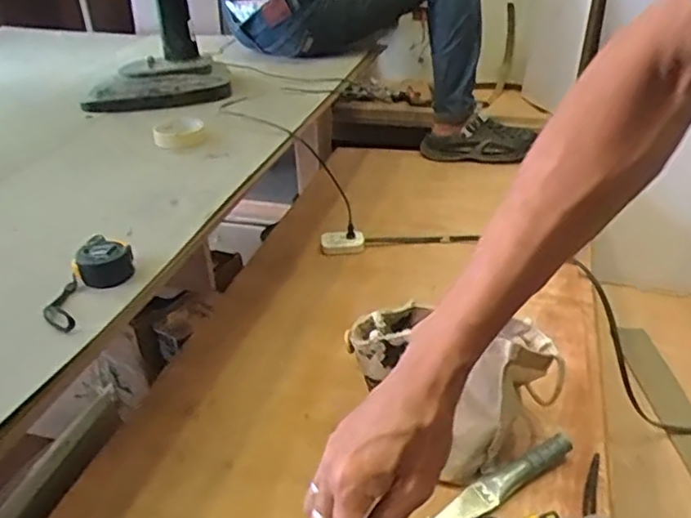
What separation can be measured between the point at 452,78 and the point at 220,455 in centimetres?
111.9

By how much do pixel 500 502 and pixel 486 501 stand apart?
1.6 centimetres

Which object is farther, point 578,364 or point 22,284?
point 578,364

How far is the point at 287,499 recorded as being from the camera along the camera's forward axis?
0.71 metres

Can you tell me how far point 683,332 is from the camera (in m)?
1.50

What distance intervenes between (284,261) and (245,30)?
558 mm

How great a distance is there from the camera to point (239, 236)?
184.6cm

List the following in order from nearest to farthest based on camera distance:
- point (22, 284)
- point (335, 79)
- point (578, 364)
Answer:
1. point (22, 284)
2. point (578, 364)
3. point (335, 79)

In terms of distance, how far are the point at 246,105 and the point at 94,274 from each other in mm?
543

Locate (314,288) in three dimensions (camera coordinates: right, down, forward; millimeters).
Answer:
(-56, 51, 1093)

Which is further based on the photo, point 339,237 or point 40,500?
point 339,237

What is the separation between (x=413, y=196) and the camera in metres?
1.38

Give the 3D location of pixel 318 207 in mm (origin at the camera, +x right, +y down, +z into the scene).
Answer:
(-59, -111, 1322)

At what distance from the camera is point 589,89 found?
38.3 cm

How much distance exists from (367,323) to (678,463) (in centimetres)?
84.0

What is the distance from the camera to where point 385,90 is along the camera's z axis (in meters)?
2.09

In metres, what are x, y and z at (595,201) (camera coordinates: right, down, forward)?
(0.156, -0.036, 0.385)

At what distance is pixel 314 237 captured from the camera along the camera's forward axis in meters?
1.23

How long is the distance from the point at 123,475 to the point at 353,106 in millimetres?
1283

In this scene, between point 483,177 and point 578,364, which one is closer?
point 578,364

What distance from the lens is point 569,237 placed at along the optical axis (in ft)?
1.28

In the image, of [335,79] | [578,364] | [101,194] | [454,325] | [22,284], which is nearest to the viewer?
[454,325]

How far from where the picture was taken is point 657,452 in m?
1.24
